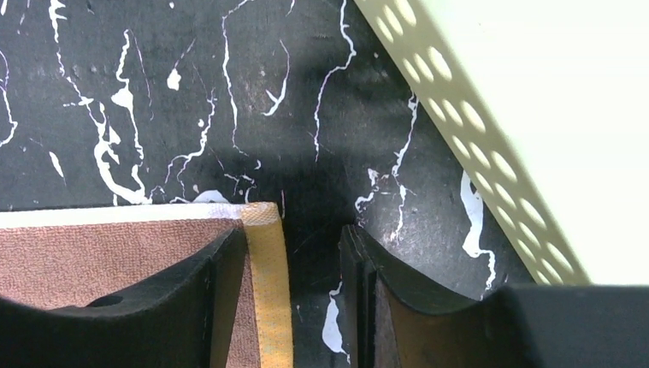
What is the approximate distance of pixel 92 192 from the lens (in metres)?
0.146

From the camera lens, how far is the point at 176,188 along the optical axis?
0.481 feet

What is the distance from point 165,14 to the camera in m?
0.132

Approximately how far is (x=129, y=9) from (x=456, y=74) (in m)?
0.118

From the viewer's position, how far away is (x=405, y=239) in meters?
0.153

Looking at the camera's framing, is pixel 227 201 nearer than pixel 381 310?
No

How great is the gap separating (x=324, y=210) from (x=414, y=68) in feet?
0.214

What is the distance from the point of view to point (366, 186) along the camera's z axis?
0.148 m

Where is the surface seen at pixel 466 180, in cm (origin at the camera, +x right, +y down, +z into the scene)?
(5.6, -0.1, 14.9)

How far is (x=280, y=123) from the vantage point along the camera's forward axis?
14.2cm

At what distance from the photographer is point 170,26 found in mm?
133

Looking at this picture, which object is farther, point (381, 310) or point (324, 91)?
point (324, 91)

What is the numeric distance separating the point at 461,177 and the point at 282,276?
0.083 m

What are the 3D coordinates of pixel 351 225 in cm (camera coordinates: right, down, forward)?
(1.0, 1.7, 14.7)

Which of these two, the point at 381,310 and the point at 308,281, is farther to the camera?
the point at 308,281

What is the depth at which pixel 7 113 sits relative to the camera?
5.44 inches

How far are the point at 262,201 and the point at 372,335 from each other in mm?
79
